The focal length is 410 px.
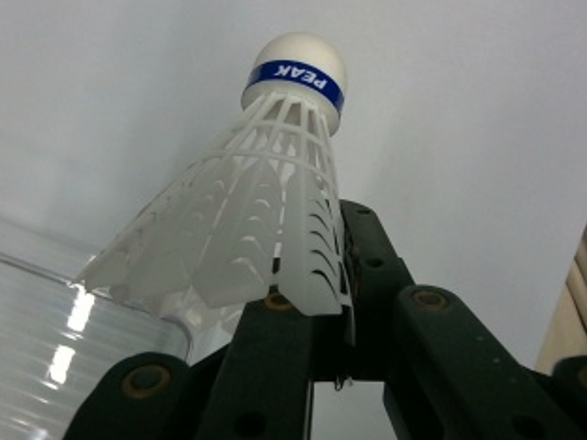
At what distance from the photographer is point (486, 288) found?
25.1 centimetres

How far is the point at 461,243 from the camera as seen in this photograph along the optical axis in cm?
25.1

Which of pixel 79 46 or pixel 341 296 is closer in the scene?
pixel 341 296

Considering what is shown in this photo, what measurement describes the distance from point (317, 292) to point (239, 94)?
0.195 m

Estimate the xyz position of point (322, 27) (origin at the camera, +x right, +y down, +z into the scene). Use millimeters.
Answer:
(18, -118, 249)

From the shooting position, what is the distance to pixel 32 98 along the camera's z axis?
0.796 ft

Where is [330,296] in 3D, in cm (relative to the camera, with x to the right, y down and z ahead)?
(0.7, 1.5, 7.8)

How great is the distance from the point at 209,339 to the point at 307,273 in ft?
0.606

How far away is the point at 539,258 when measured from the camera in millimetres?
251

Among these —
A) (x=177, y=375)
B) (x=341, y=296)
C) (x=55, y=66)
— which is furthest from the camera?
(x=55, y=66)

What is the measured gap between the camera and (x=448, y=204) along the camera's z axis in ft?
0.822

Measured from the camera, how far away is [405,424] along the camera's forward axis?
0.071 meters

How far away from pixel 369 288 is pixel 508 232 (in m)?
0.208

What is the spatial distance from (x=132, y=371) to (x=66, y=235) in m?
0.215

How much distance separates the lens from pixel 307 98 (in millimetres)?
119

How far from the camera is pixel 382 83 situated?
0.819ft

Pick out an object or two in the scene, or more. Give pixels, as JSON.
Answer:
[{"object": "white plastic shuttlecock", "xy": [271, 194]}]
